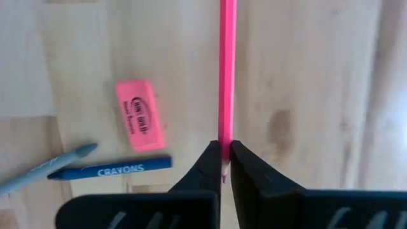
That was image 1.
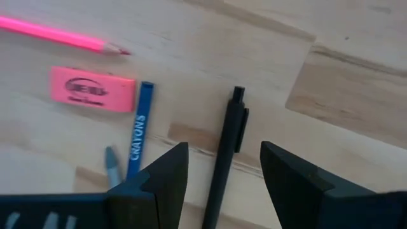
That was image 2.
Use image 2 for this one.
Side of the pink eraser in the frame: left.
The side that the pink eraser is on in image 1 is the left.
